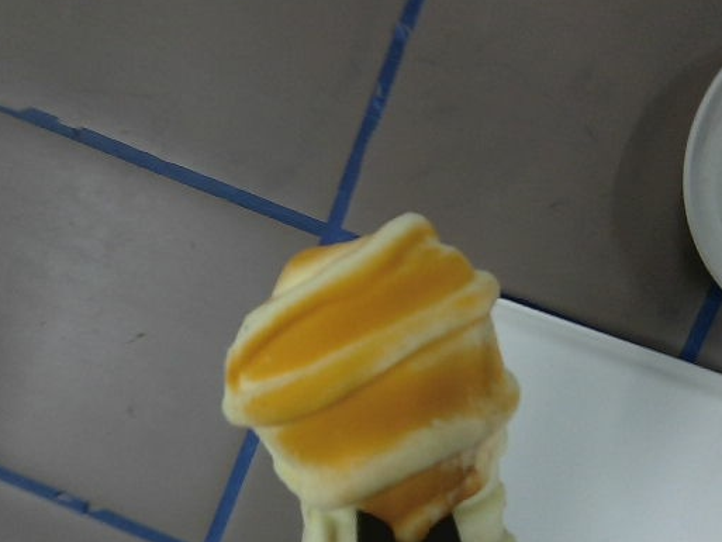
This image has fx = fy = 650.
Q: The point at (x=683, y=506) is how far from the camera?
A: Maybe 0.410 metres.
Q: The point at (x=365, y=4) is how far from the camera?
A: Maybe 0.411 metres.
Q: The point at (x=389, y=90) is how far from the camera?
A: Maybe 0.413 metres.
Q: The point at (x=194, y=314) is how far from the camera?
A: Maybe 0.427 metres.
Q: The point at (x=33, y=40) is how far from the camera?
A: Maybe 0.424 metres.
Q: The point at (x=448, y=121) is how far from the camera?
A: Maybe 0.411 metres.
